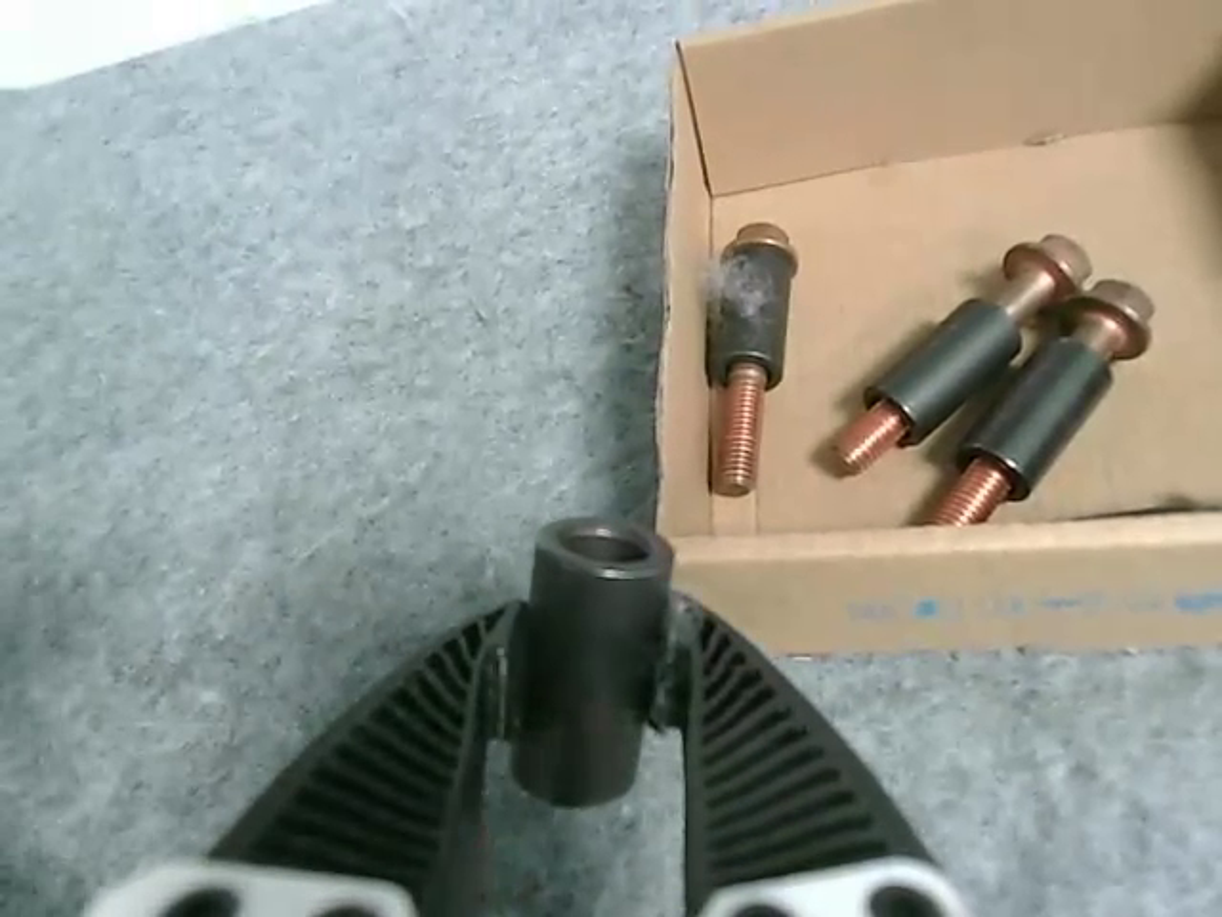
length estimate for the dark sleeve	4.0 centimetres
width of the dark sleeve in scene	2.3 centimetres
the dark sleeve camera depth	11.5 centimetres
